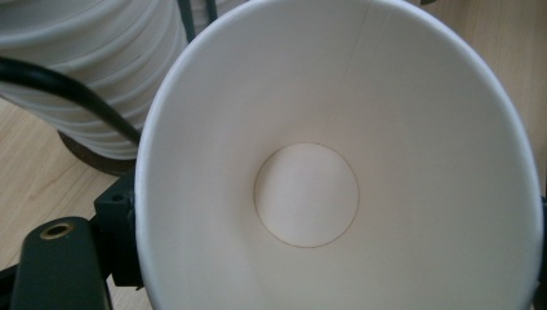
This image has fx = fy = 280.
[request] So is the counter @ (x=31, y=175) further from the camera than 9.6 centimeters, would you say? Return a boolean.
[reply] true
[request] Distance from camera to pixel (x=43, y=29): does it exceed 4 centimeters? Return a boolean.
[reply] true
[request] Verify: pixel (x=472, y=17) has smaller depth from the camera than pixel (x=119, y=17). Return a boolean.
[reply] false
[request] depth check: pixel (x=90, y=27) vs pixel (x=533, y=124), which is farther
[reply] pixel (x=533, y=124)
[request] What is the depth value of pixel (x=30, y=167)? Roughly is fine.
[reply] around 19 centimeters
